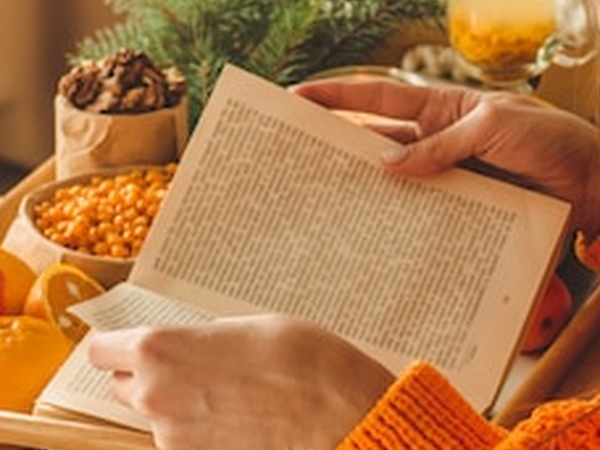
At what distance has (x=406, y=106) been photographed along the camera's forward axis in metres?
1.21

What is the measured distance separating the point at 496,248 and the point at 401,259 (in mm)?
60

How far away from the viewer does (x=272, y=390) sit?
891mm

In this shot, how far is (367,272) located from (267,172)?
0.09 metres

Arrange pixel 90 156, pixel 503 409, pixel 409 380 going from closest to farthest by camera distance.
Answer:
pixel 409 380 < pixel 503 409 < pixel 90 156

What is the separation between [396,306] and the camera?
1.04 metres

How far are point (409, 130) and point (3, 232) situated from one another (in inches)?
13.0

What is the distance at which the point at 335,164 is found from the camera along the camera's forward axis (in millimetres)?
1096

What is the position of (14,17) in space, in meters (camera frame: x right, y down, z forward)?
(-0.37, -0.27, 2.24)

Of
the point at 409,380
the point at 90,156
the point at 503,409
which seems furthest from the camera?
the point at 90,156

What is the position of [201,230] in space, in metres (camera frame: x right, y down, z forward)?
(-0.06, 0.00, 1.08)

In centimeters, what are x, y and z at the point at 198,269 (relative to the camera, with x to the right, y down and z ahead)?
(-6, 3, 107)

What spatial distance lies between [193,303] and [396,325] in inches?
5.0

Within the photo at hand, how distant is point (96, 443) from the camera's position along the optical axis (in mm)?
943

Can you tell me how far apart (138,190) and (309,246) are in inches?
6.4

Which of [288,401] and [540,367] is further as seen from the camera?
[540,367]

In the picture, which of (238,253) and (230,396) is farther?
(238,253)

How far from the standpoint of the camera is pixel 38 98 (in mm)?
2351

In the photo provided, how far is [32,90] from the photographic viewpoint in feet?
7.62

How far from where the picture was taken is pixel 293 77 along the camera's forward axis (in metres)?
1.40

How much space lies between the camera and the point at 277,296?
3.44 ft

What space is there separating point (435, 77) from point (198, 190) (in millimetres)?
430
